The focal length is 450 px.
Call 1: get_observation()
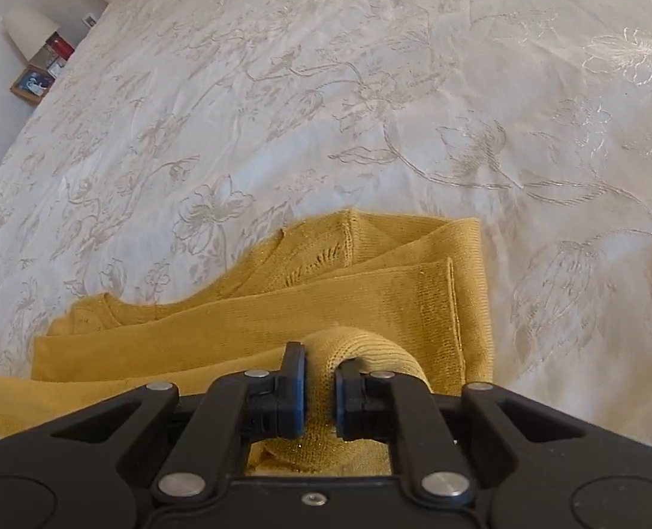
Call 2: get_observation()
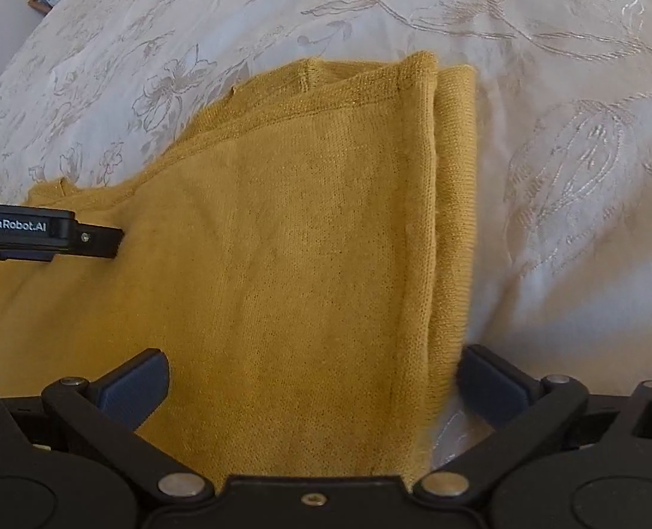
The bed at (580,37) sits 128 mm from the camera.
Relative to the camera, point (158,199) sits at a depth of 203 mm.
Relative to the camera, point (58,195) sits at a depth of 300 mm.
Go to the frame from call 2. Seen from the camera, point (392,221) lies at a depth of 136 mm.
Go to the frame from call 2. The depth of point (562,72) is 128 mm.
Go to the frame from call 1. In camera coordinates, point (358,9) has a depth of 393 mm.
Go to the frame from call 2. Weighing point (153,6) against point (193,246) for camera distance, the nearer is point (193,246).
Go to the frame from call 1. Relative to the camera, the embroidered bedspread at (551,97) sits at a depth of 222 mm.
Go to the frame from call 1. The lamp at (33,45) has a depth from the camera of 1381 mm.
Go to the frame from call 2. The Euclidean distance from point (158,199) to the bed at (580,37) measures 197 mm.
